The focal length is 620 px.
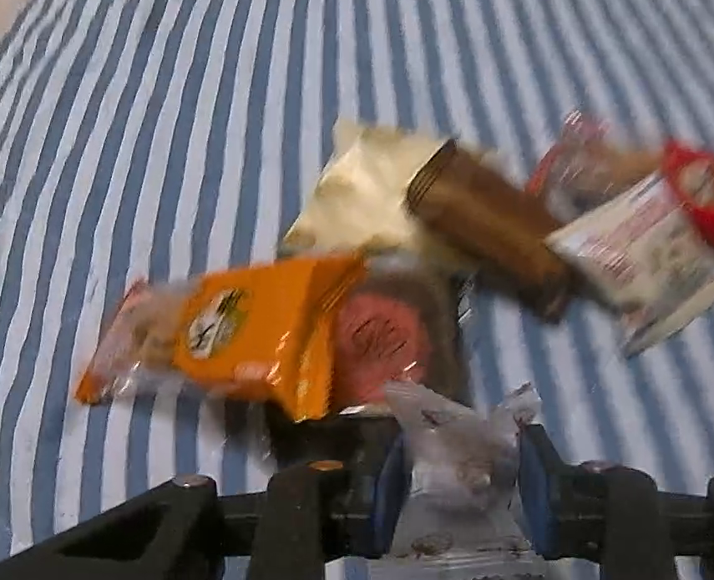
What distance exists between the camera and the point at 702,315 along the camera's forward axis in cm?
25.5

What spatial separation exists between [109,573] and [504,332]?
0.22 m

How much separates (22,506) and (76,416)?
4.7 centimetres

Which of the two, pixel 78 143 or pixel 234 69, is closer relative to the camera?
pixel 78 143

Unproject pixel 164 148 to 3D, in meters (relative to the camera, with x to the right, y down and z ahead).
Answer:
(-0.110, -0.078, 0.333)

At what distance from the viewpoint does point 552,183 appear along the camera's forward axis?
29.5 cm

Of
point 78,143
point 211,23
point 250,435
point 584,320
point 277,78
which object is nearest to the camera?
point 250,435

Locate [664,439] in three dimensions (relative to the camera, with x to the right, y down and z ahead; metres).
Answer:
(0.124, 0.062, 0.227)

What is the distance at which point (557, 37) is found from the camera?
0.37 m

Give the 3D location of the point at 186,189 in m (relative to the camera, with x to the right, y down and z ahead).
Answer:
(-0.090, -0.052, 0.316)

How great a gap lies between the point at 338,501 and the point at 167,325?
145mm

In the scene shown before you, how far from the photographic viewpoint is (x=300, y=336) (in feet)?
0.63

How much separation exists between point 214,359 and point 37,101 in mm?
266

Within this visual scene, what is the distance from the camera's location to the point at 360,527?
9.7 cm

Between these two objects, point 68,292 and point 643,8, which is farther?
point 643,8

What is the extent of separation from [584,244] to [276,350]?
0.14 metres

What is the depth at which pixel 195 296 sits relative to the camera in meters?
0.23

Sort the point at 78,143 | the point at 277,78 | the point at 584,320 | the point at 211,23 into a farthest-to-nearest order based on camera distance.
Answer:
1. the point at 211,23
2. the point at 277,78
3. the point at 78,143
4. the point at 584,320

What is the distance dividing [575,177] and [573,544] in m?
0.23

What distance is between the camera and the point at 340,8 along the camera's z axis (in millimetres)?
401

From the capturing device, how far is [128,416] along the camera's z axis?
0.25 metres

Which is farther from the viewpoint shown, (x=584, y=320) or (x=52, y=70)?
(x=52, y=70)

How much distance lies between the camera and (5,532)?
8.49 inches
